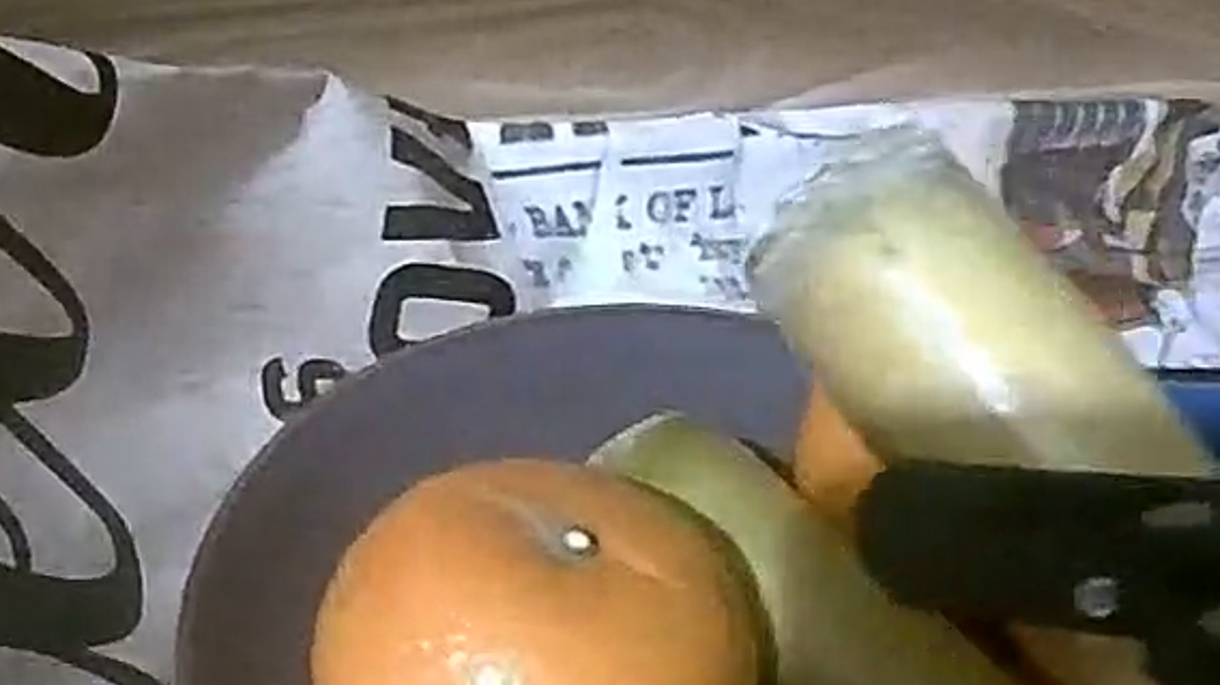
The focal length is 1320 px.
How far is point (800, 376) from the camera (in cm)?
29.0
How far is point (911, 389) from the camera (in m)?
0.163
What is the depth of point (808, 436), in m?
0.243
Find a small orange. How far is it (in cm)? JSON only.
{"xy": [529, 604], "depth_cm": 17.6}
